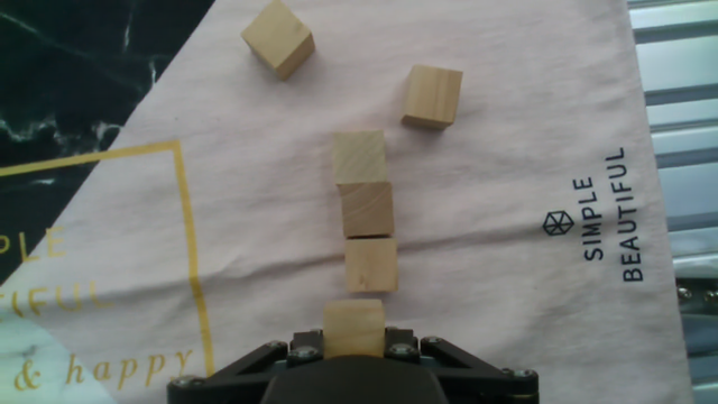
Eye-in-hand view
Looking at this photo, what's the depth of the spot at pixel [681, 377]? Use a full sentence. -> Looking through the camera, the spot at pixel [681, 377] is about 312 millimeters away.
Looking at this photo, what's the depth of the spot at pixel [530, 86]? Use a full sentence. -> Looking through the camera, the spot at pixel [530, 86] is about 318 millimeters away.
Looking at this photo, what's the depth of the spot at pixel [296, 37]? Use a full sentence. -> Looking through the camera, the spot at pixel [296, 37] is about 291 millimeters away.
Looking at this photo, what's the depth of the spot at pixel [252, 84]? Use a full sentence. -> Looking through the camera, the spot at pixel [252, 84] is about 319 millimeters away.
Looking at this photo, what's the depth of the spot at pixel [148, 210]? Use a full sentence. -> Looking through the camera, the spot at pixel [148, 210] is about 318 millimeters away.
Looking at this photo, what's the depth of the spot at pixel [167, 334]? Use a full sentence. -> Looking through the camera, the spot at pixel [167, 334] is about 317 millimeters away.
